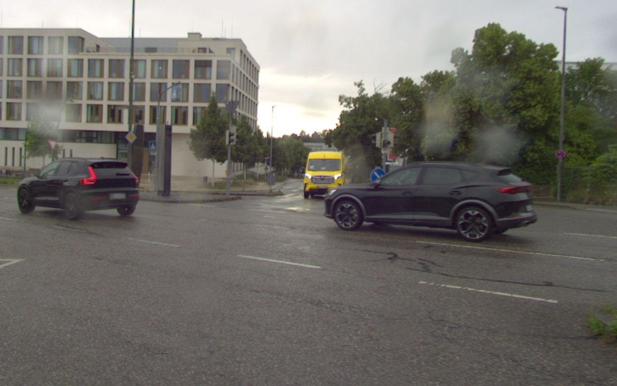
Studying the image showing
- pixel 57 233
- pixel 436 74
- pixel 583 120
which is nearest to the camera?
pixel 57 233

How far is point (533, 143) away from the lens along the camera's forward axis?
1344 inches

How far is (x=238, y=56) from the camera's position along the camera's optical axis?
253 ft

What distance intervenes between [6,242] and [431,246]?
26.3 feet

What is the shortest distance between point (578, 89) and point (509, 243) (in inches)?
2338

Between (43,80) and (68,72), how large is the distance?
408 cm

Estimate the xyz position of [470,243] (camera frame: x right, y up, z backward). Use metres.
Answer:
(2.98, -0.89, -9.99)

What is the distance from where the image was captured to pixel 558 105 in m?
33.0

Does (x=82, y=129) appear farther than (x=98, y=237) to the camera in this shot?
Yes

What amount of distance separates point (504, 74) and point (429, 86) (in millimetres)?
15990

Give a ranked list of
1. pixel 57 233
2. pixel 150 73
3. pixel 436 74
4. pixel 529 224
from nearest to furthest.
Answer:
pixel 529 224
pixel 57 233
pixel 436 74
pixel 150 73

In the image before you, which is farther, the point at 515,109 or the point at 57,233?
the point at 515,109

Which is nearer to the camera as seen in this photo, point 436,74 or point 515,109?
point 515,109

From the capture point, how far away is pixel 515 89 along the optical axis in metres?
33.0

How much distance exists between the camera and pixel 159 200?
13.0m

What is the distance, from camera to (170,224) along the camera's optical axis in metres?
12.7

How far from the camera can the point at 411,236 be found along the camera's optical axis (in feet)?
36.3

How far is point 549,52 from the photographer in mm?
33567

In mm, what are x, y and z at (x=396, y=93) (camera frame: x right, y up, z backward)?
(8645, 9779, -51626)

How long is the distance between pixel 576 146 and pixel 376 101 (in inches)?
1638

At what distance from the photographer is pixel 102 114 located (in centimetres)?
7067

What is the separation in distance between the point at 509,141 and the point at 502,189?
2654 cm

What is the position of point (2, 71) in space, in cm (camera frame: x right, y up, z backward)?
(-4629, 1777, -7070)
